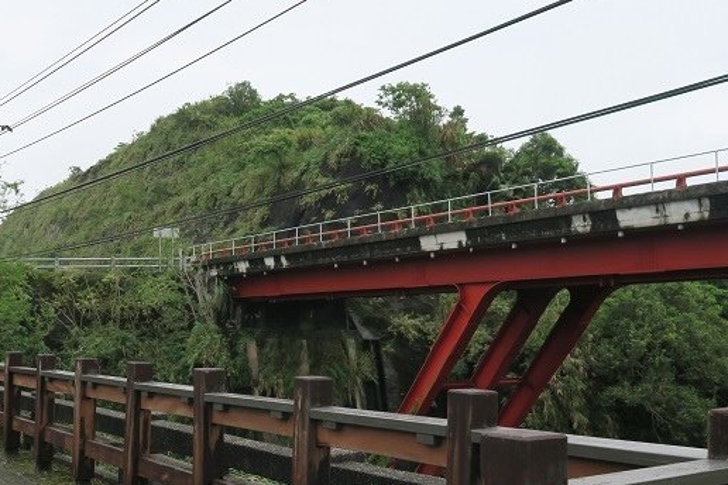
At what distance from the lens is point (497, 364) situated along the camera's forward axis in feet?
65.3

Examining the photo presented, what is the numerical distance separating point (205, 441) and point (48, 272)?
3211 centimetres

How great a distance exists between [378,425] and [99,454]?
3780mm

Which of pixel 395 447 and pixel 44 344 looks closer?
pixel 395 447

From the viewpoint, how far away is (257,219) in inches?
1663

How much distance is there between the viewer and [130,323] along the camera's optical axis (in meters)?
32.9

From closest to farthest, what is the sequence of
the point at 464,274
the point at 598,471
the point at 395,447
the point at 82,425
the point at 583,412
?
1. the point at 598,471
2. the point at 395,447
3. the point at 82,425
4. the point at 464,274
5. the point at 583,412

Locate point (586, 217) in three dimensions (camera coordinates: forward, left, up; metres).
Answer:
(17.42, -4.46, 0.48)

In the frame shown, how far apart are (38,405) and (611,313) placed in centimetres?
2490

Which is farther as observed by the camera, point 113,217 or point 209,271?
point 113,217

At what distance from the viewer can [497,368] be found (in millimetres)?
19940

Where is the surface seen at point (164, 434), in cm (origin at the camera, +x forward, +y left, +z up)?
(612, 147, -142)

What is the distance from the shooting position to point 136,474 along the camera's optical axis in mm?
6244

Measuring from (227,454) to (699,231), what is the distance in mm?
13087

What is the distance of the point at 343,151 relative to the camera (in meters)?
41.2

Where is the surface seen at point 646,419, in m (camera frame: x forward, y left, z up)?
(29.63, -9.80, -6.16)

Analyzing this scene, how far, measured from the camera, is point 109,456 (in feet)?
21.8

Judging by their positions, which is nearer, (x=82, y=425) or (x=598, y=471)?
(x=598, y=471)

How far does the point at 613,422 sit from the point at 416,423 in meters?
26.9

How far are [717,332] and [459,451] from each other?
2967 cm

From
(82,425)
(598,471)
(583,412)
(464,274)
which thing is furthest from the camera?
(583,412)

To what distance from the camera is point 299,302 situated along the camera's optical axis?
31.6 meters

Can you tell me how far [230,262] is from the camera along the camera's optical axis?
100ft
